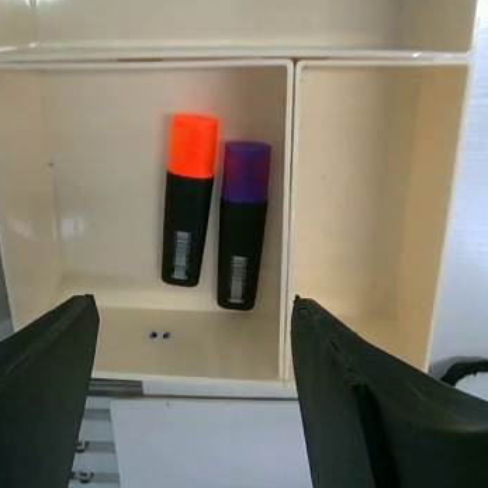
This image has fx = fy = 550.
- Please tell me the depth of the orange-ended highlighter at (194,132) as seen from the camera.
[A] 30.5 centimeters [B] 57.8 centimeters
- [A] 30.5 centimeters
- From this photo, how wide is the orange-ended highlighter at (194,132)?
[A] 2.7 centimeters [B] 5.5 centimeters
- [A] 2.7 centimeters
